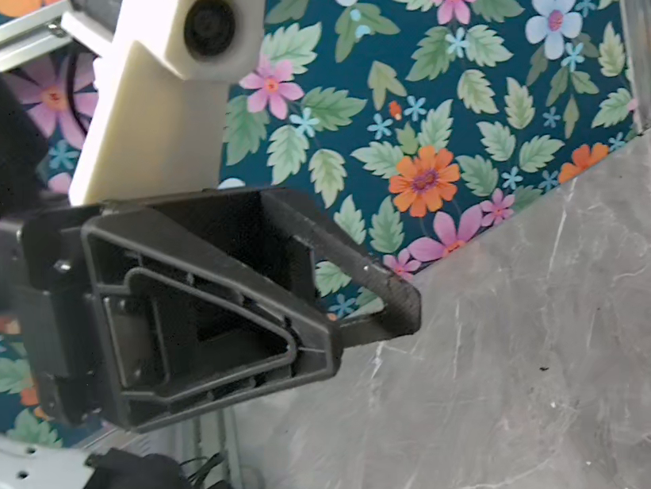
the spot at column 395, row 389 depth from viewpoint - 58.5cm
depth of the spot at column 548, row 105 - 76.0cm
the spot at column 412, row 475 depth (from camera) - 48.4cm
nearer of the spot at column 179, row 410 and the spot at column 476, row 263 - The spot at column 179, row 410
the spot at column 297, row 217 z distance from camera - 21.4cm
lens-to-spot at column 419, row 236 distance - 80.0cm
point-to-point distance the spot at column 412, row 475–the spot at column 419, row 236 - 38.7cm
